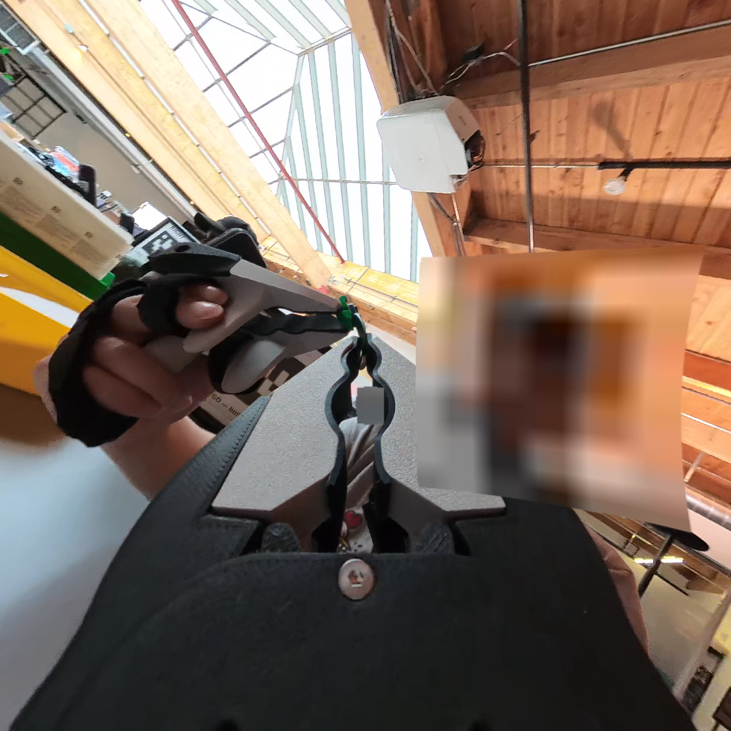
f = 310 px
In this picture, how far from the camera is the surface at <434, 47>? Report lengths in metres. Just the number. 2.239
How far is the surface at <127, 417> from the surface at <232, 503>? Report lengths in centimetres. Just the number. 14.5
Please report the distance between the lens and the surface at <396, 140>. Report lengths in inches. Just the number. 84.2
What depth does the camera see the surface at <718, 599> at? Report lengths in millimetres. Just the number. 4134
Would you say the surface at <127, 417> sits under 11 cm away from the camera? No.
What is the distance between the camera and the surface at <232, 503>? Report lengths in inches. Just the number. 2.6
